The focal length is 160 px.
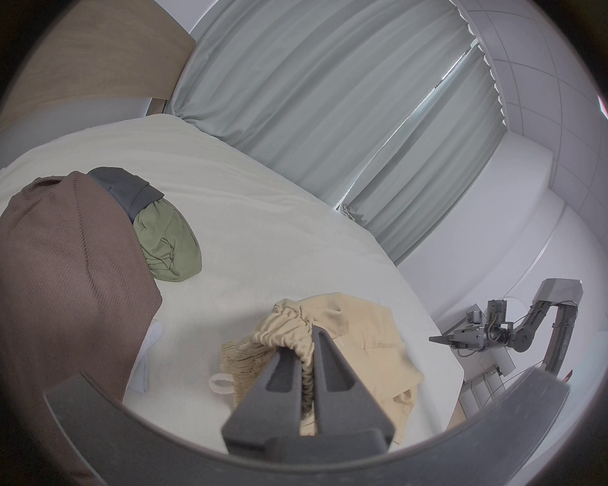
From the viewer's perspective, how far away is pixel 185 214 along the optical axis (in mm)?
282

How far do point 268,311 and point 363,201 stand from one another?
135.0 centimetres

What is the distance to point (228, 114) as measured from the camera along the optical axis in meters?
0.777

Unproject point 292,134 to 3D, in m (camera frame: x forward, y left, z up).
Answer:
(0.957, 0.072, 0.717)

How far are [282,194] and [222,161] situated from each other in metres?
0.312

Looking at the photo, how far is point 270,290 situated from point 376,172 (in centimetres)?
132.6

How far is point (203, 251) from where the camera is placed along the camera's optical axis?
257 mm

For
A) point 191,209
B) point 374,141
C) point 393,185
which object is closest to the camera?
point 191,209

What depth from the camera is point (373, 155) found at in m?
1.123

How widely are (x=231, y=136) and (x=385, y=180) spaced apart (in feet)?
3.988

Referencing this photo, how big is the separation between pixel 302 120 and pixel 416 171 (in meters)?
1.106

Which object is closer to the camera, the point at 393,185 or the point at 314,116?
the point at 314,116

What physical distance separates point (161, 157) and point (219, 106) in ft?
2.248

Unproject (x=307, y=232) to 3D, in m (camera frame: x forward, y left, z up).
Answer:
(0.601, -0.012, 0.042)

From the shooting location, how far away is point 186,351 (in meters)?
0.140

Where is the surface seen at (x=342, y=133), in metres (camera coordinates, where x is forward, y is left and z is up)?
(0.994, -0.268, 0.758)

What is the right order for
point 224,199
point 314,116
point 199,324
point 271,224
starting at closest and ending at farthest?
point 199,324, point 224,199, point 271,224, point 314,116

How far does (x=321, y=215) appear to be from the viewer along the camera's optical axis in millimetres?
927

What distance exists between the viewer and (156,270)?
17.2cm

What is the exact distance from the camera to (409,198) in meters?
1.448

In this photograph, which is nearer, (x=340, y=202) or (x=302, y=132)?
(x=302, y=132)

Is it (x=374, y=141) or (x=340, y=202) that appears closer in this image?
(x=374, y=141)

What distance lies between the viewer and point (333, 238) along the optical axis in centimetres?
74.6
